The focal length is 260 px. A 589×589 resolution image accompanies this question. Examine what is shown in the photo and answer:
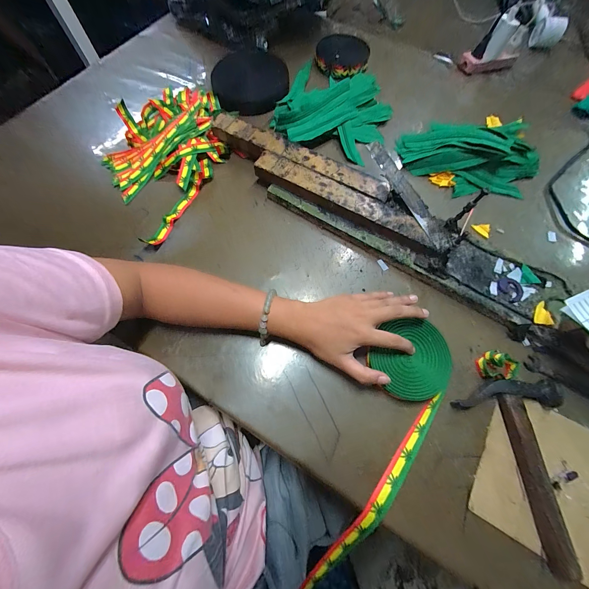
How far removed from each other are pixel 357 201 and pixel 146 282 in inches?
12.17

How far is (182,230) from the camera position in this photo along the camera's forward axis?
0.413m

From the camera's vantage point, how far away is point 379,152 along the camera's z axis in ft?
1.364

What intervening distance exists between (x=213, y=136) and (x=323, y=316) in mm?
389

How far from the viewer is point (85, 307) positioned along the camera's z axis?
24.0 centimetres

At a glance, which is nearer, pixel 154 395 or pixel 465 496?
pixel 154 395

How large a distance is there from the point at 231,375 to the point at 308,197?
0.286 meters

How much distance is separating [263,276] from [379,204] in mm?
204

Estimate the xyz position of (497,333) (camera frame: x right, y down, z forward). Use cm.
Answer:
(28.5, 5.4, 36.5)

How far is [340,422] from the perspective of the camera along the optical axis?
12.58 inches

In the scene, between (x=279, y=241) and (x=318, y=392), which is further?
(x=279, y=241)

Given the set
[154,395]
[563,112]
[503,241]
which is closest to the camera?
[154,395]

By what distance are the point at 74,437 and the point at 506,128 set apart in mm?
720

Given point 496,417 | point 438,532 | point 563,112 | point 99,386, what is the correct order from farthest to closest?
point 563,112 → point 496,417 → point 438,532 → point 99,386

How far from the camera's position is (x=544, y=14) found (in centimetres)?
62.3

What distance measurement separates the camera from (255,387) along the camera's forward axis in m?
0.331

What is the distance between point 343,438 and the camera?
31.2cm

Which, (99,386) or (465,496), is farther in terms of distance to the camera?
(465,496)

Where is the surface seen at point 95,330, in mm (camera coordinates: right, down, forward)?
(-201, 36, 262)

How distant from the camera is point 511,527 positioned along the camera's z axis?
28.1cm

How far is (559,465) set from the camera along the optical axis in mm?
305

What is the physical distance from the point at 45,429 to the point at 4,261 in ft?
0.452

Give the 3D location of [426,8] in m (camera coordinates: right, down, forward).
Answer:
(0.470, -1.017, 0.927)
